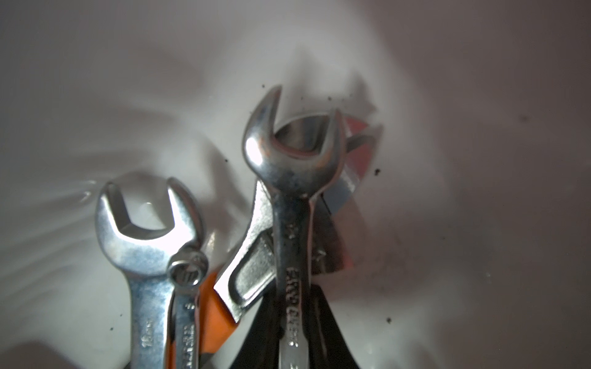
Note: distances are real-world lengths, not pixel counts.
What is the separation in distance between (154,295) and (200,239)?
0.026 m

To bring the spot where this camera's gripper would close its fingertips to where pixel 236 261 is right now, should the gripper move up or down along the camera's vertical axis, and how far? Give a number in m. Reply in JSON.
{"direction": "up", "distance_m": 0.020}

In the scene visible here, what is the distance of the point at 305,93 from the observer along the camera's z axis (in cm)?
7.4

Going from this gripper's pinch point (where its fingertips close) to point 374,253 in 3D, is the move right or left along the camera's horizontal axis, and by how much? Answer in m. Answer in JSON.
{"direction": "right", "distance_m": 0.037}

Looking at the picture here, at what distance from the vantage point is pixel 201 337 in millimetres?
85

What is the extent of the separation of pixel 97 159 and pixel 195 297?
0.062 metres

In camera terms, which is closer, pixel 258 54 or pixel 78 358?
pixel 258 54

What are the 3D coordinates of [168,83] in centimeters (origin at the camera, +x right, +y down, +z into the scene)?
(-4.3, -3.3, 7.3)

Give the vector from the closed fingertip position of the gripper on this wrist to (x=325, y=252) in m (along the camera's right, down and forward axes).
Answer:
(0.014, -0.022, -0.005)

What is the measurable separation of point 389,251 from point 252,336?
6.5 cm

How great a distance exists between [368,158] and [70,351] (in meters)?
0.164

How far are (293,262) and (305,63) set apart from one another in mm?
66

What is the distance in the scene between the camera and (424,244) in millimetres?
92

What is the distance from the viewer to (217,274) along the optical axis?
87 millimetres

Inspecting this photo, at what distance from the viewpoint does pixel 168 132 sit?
0.076 meters

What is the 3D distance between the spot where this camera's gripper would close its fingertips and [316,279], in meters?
0.014

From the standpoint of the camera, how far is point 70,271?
9.0 cm

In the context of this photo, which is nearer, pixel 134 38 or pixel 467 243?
pixel 134 38

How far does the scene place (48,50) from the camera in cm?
7.1

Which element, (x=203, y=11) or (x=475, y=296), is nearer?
(x=203, y=11)

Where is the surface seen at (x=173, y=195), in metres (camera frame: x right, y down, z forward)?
(-0.041, 0.004, 0.072)

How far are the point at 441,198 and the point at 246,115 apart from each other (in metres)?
0.084

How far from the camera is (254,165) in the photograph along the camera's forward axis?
7.0 cm

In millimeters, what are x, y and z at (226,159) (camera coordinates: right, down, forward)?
(-25, -8, 80)

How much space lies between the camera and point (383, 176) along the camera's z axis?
0.084 metres
